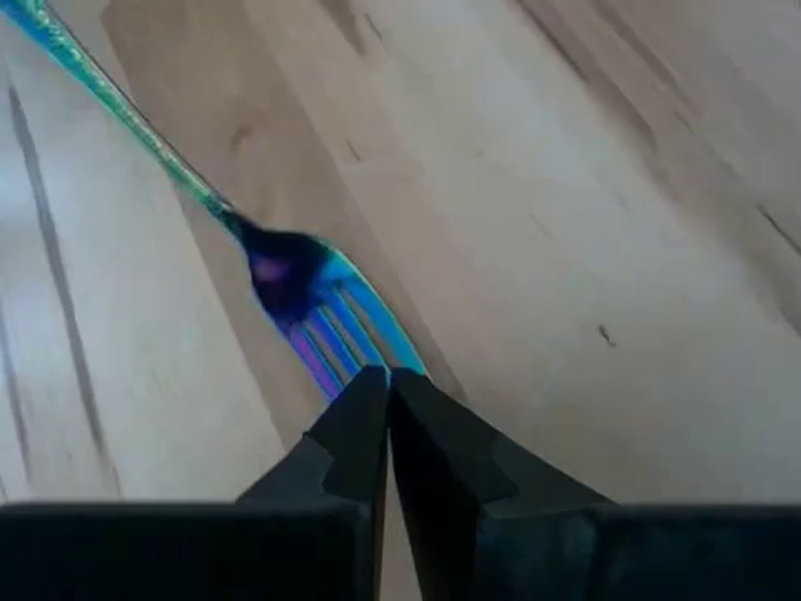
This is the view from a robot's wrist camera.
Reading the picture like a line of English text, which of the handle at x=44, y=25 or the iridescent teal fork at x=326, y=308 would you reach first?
the handle
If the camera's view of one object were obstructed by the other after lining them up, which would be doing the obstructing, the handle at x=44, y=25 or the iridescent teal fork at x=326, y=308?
the iridescent teal fork
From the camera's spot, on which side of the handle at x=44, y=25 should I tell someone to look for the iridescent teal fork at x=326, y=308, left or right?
right
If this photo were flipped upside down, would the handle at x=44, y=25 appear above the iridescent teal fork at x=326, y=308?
no
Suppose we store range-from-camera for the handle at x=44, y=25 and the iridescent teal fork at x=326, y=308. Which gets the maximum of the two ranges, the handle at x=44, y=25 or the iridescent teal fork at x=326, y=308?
the handle
